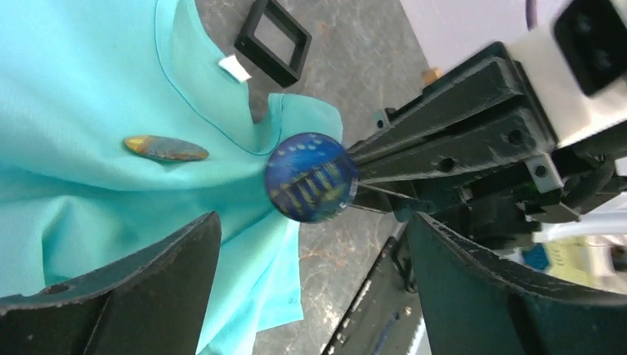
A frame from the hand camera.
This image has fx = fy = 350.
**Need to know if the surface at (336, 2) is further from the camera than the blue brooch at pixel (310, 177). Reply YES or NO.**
YES.

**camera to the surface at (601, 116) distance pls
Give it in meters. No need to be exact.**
0.16 m.

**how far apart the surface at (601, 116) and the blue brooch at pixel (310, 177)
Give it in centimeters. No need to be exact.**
14 cm.

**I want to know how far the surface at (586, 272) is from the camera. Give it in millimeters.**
858 mm.

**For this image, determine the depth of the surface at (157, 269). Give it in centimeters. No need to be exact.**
9 cm.

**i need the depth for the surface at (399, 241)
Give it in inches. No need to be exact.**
18 in.

